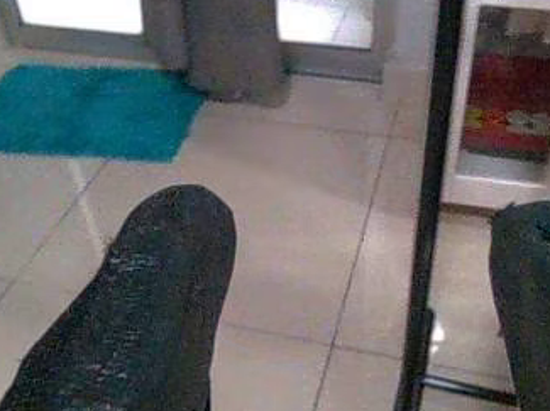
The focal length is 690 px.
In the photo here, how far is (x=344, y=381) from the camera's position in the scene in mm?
993

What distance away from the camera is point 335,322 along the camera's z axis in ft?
3.511

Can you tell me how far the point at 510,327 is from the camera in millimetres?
92

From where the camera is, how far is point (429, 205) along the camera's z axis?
68.3cm

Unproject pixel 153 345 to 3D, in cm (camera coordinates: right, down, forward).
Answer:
(-1.1, 1.3, 6.6)

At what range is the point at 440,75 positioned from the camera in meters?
0.581

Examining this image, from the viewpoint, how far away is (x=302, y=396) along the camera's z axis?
98.1 centimetres

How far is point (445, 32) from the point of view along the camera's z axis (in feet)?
1.819

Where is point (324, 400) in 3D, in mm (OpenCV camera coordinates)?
(71, 274, 973)

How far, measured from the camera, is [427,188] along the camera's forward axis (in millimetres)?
673

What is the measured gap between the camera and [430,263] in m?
0.733
